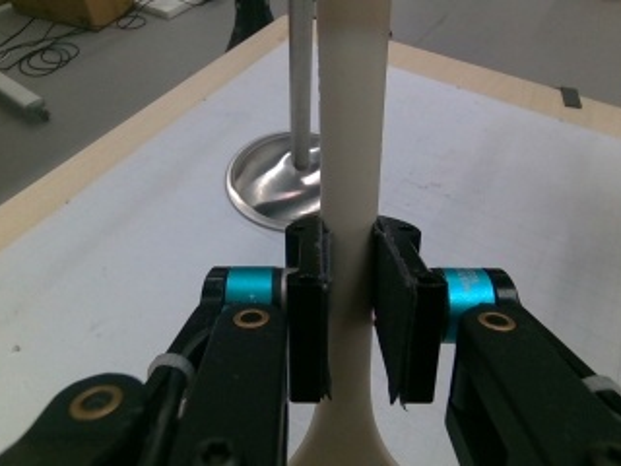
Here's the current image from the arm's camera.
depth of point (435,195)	1.4 ft.
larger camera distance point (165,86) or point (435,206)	Point (165,86).
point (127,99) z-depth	5.2 ft.
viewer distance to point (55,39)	6.1 ft.
